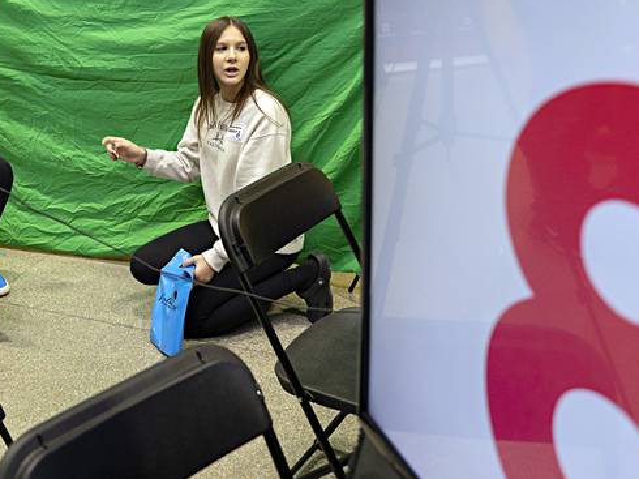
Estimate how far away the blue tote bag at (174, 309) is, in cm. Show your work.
Edge pixels: (182, 249), (163, 355)
Physical span: about 29.5 cm
Span in pixels = sqrt((182 - 163)^2 + (355 - 249)^2) = 108 px
Focal length: about 880 px
Depth = focal length * physical span / span in pixels = 880 * 29.5 / 108 = 240.4 cm
